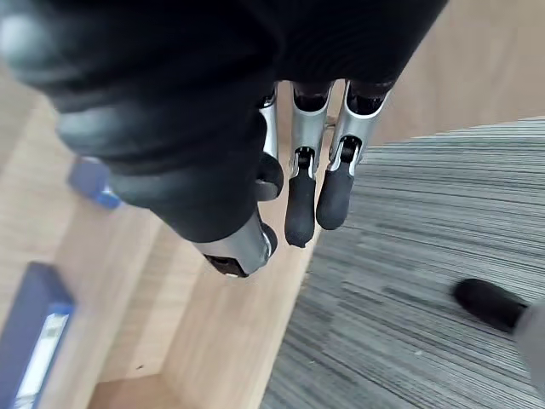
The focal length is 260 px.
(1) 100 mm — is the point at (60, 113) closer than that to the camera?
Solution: Yes
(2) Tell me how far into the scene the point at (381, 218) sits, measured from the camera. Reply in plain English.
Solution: The point at (381, 218) appears at a camera distance of 646 mm.
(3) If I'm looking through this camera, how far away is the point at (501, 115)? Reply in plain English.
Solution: In this image, the depth of the point at (501, 115) is roughly 480 mm.
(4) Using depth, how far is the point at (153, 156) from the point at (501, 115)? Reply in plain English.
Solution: The point at (501, 115) lies at a distance from the point at (153, 156) of about 659 mm.
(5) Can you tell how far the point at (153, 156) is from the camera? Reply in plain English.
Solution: Seen from the camera, the point at (153, 156) lies at a depth of 63 mm.
